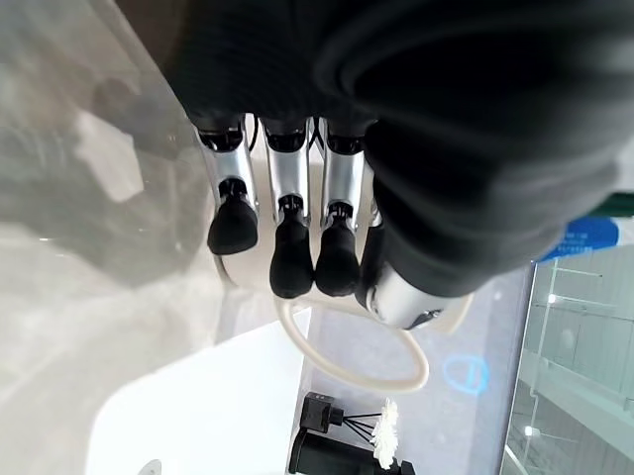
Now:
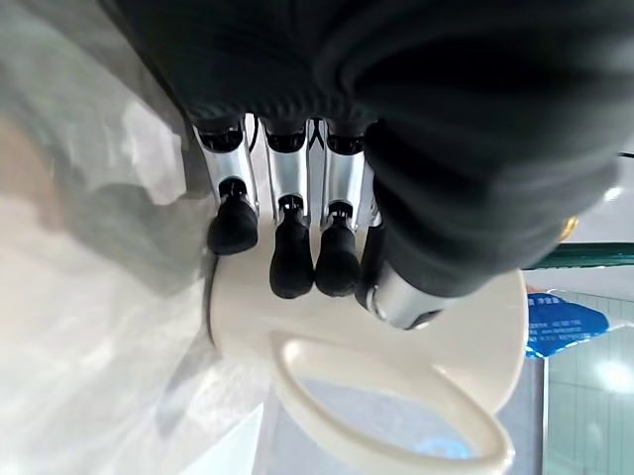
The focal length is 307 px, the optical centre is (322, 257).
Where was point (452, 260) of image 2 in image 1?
on the gripper
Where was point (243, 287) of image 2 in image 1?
hidden
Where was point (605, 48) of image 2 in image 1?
on the gripper
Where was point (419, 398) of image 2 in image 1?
hidden
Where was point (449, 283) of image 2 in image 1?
on the gripper
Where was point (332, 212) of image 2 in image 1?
moved
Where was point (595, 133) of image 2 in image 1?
on the gripper
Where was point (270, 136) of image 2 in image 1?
on the gripper
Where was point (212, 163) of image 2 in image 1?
on the gripper
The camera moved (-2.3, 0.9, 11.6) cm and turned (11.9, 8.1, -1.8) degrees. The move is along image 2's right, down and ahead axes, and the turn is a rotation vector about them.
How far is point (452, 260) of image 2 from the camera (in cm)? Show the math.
In image 1: it moves with the camera, so can't triangulate
Estimated depth: about 6.5 cm
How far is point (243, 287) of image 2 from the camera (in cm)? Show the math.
In image 1: hidden, so can't triangulate
Estimated depth: about 14.5 cm
